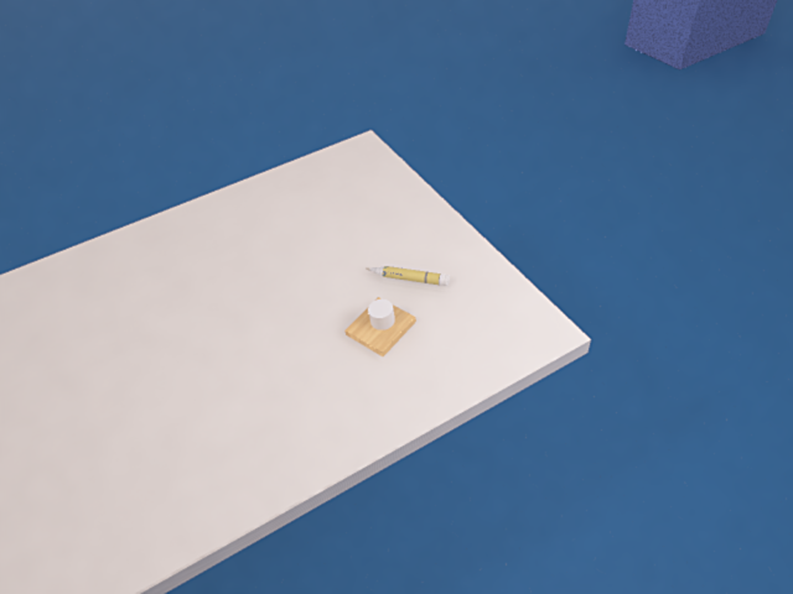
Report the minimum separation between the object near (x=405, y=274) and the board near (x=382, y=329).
4.0 centimeters.

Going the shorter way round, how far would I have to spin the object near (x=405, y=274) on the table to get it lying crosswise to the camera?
17°.

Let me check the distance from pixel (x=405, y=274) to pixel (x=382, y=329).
9.6 centimeters.

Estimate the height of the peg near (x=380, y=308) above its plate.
2.4 centimeters.

